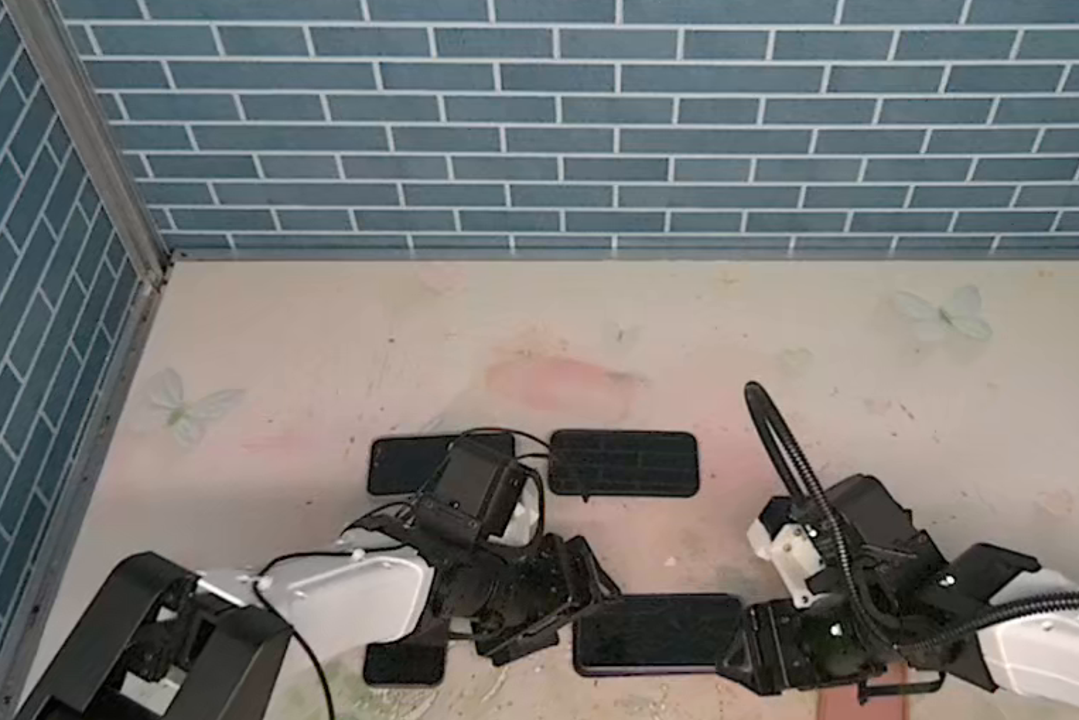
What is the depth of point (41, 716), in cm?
47.4
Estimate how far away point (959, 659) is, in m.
0.637
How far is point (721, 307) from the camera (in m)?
1.208
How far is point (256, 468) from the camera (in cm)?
105.3
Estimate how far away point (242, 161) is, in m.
1.176
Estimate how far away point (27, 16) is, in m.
0.991
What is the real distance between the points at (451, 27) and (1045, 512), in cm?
75.8
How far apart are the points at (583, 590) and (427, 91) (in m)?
0.561
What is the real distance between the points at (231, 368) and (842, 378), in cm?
66.1
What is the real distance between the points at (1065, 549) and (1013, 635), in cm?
46.1
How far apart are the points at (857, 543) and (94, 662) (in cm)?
46.1
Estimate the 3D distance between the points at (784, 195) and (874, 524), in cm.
59.5
